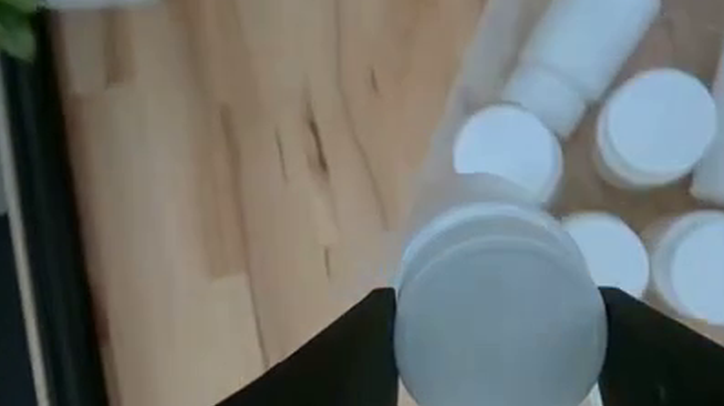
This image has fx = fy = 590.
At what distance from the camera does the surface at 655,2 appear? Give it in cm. approximately 22.3 cm
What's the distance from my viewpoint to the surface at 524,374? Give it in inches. approximately 3.7 in
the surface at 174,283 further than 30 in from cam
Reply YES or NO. NO
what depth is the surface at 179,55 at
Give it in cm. approximately 33.8 cm
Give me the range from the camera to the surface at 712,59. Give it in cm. approximately 24.8 cm
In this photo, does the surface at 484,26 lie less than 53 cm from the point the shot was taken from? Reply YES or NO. YES
